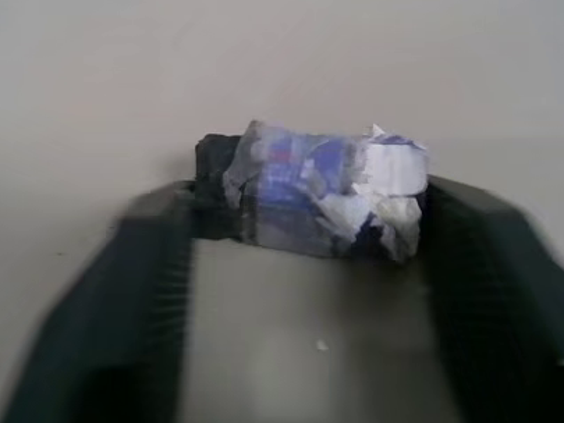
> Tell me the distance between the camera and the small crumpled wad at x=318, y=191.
91 millimetres
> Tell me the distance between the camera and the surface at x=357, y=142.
93 millimetres
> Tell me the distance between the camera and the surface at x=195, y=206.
96 millimetres
